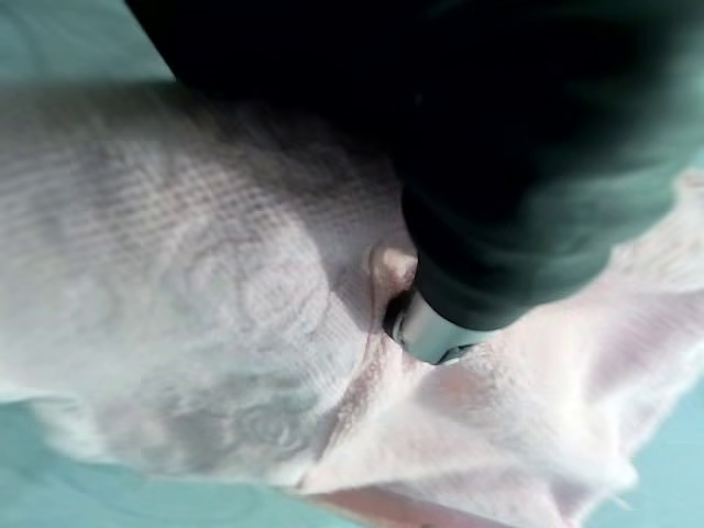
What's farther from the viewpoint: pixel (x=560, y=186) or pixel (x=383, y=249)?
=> That's pixel (x=383, y=249).
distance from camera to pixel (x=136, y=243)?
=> It's about 0.112 m away.
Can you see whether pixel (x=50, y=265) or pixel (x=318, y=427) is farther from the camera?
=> Pixel (x=318, y=427) is further.
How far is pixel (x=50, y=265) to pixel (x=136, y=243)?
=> Approximately 0.030 m.
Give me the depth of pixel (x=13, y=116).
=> About 0.094 m.
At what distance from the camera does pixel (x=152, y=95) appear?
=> It's 0.101 m away.
